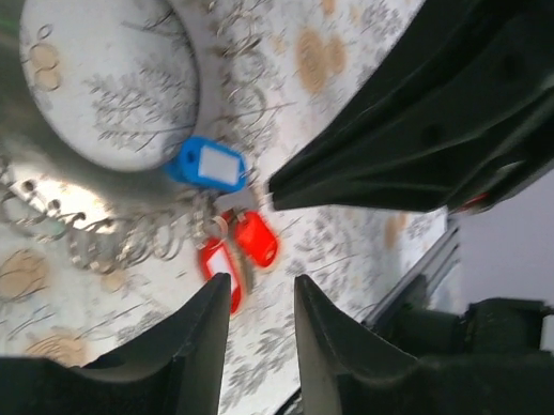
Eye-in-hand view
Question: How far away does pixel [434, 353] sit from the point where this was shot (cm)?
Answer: 42 cm, roughly.

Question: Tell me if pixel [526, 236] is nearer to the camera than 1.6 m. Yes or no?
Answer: Yes.

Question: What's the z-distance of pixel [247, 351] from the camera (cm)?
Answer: 26 cm from the camera.

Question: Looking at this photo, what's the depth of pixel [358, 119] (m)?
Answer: Depth: 0.17 m.

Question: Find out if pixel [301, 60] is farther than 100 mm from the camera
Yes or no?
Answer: Yes.

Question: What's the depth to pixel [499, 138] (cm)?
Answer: 14 cm.

